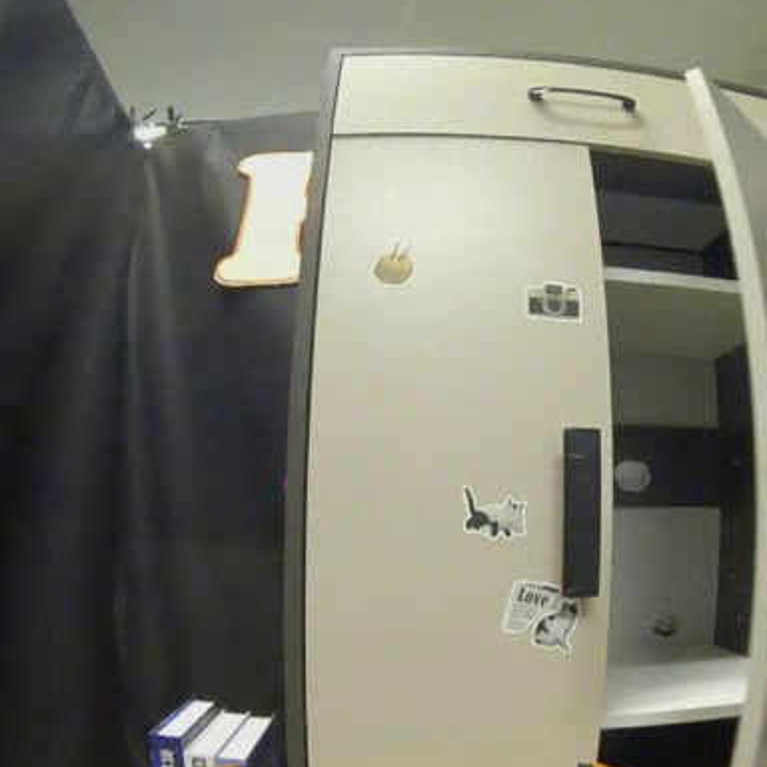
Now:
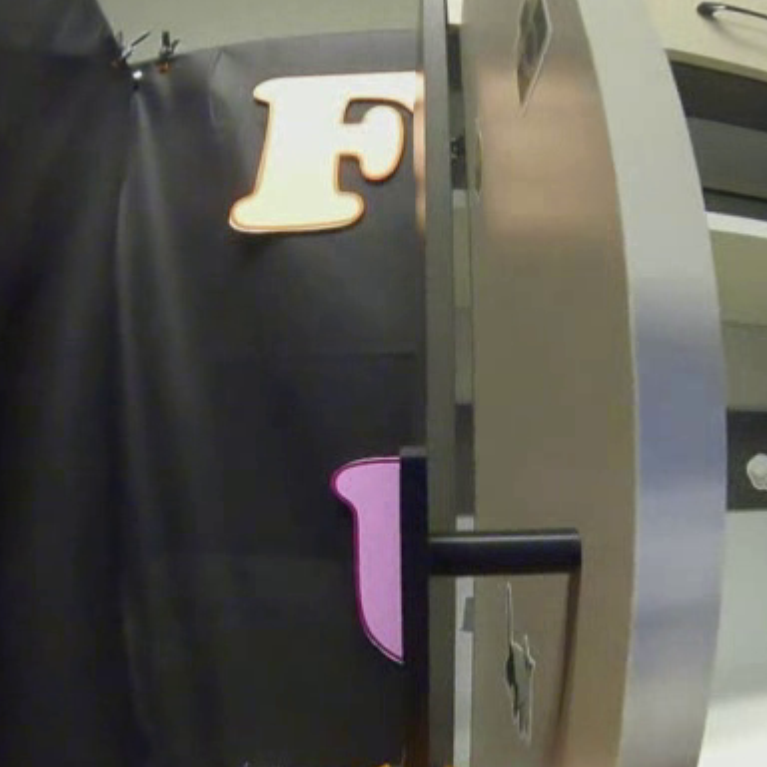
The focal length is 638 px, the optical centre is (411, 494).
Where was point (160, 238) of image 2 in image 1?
[161, 286]
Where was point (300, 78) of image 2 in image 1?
[275, 155]
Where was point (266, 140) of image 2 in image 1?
[246, 208]
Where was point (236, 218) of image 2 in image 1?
[219, 273]
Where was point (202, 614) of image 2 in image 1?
[178, 591]
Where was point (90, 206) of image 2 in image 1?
[107, 260]
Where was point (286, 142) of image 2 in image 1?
[260, 210]
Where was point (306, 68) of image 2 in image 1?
[280, 145]
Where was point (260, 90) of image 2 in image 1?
[243, 165]
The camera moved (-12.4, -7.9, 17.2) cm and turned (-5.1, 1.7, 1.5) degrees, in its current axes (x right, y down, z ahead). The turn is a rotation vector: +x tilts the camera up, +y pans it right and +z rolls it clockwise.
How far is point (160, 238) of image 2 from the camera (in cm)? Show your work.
Same point in image 1: (161, 286)
Lens distortion: too large to triangulate
Depth by eye ≈ 75.6 cm
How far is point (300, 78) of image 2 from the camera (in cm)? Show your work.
Same point in image 1: (275, 155)
Lens distortion: too large to triangulate
Depth by eye ≈ 72.0 cm
